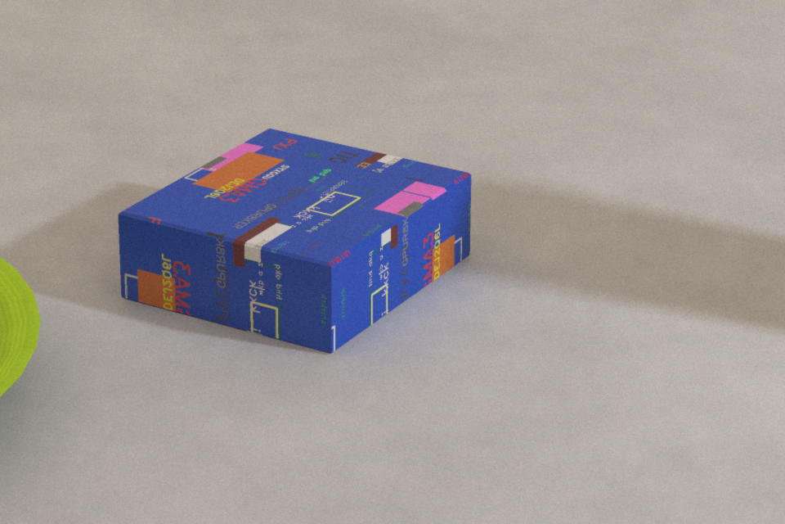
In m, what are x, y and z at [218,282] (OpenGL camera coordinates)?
(-0.048, -0.006, -0.732)

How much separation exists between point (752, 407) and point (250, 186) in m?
0.162

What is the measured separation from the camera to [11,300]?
708 millimetres

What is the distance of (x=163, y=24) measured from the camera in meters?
0.975

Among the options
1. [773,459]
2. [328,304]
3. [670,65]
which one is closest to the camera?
[773,459]

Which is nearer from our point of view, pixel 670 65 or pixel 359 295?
pixel 359 295

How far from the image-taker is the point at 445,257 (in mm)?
768

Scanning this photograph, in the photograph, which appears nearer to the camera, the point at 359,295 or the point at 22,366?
the point at 22,366

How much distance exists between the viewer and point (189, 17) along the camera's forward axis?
983mm

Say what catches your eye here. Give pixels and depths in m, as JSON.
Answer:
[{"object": "box", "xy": [295, 238], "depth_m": 0.726}]

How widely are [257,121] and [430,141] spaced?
6.0cm

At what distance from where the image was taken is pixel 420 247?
753 mm

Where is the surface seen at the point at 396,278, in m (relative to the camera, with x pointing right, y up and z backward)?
(0.001, -0.005, -0.744)

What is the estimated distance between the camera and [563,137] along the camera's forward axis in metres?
0.872

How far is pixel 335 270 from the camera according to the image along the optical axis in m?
0.712

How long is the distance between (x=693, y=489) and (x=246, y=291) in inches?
5.72

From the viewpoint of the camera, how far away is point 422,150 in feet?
2.824

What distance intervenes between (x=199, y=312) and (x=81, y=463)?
8.8 centimetres
